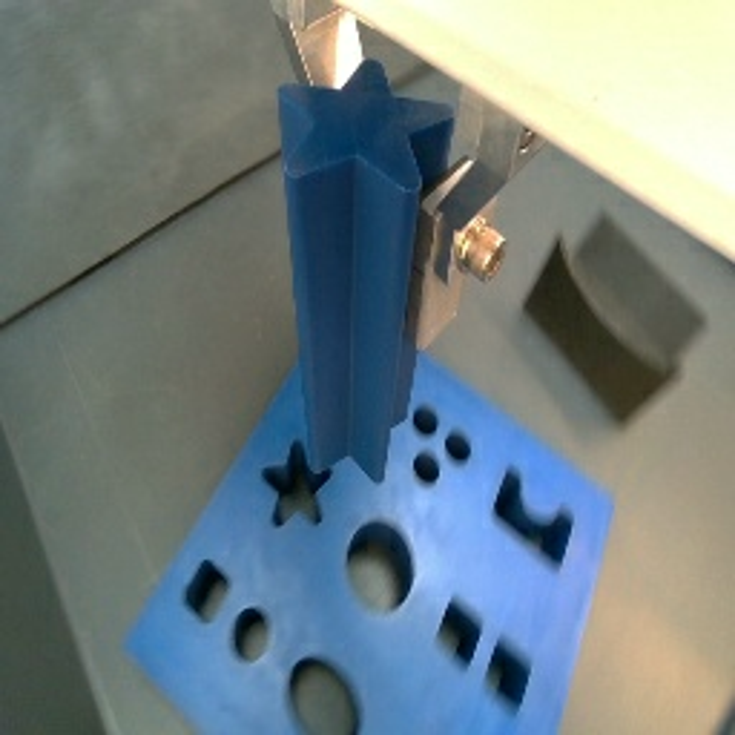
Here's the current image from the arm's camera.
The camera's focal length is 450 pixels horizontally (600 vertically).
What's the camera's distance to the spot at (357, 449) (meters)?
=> approx. 0.164 meters
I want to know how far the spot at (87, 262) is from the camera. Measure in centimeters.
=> approx. 39.3 centimeters
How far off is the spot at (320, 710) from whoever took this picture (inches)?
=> approx. 11.4 inches
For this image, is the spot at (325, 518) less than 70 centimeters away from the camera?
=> yes
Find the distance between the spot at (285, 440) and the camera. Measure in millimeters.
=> approx. 306 millimeters
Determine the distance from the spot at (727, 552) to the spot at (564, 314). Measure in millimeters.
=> approx. 189 millimeters
